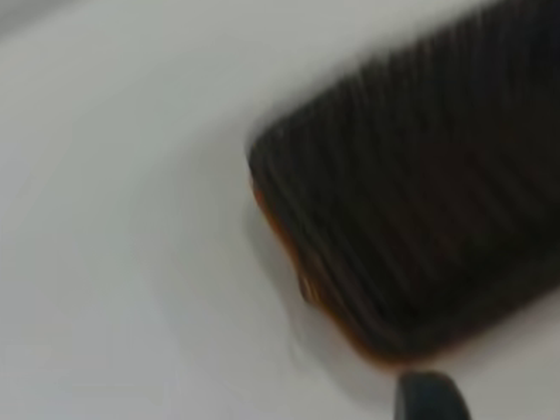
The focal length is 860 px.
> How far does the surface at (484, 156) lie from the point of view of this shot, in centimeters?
63.4
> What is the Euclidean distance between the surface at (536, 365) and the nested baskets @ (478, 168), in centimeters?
14.4
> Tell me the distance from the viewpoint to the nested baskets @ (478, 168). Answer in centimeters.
62.9
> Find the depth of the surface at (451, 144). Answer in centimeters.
63.8
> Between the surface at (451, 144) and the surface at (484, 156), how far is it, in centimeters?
2.4
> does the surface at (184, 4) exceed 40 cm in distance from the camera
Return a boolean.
true
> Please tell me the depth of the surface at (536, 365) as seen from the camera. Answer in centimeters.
60.0
